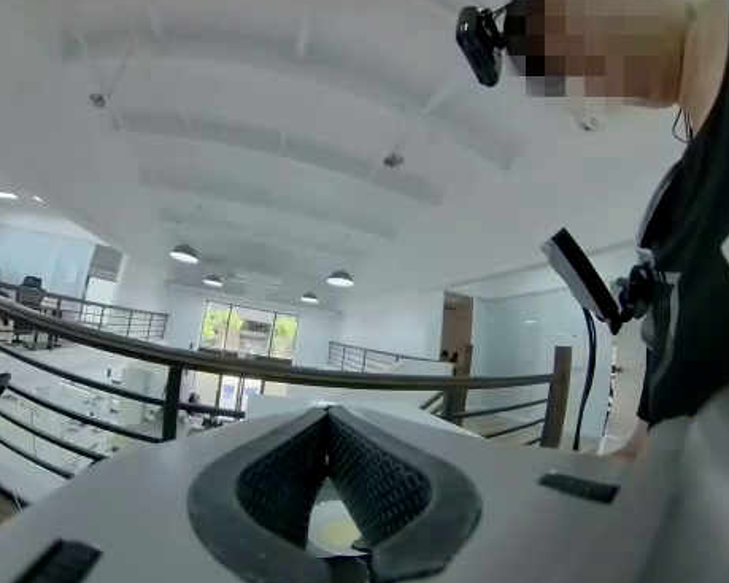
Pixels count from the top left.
Which is nearest the camera out of the spot at <121, 138> and the spot at <329, 232>? -> the spot at <121, 138>
Under 4 feet from the camera, the spot at <154, 107>? -> no
Depth reading at the spot at <123, 199>? -> ~9.7 feet
